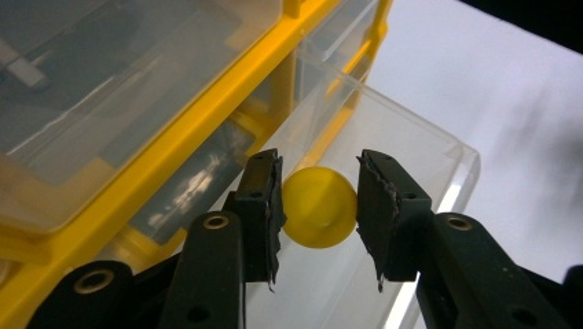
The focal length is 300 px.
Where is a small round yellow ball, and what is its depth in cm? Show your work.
Location: (320, 208)
Edge pixels: (320, 167), (320, 249)
Apparent size = 249 − 167 = 82 px
True size ≈ 2.4 cm
Depth = focal length × true size ÷ apparent size = 300 × 2.4 ÷ 82 = 8.8 cm
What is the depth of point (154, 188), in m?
0.098
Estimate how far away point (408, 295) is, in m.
0.084
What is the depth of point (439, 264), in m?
0.064
